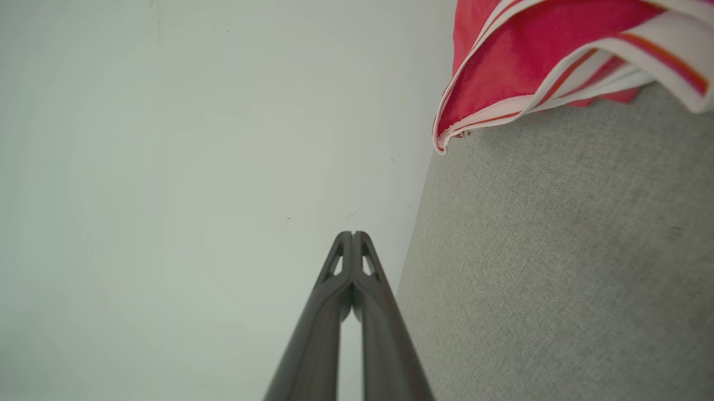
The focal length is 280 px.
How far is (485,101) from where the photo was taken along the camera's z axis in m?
0.155

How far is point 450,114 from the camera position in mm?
165
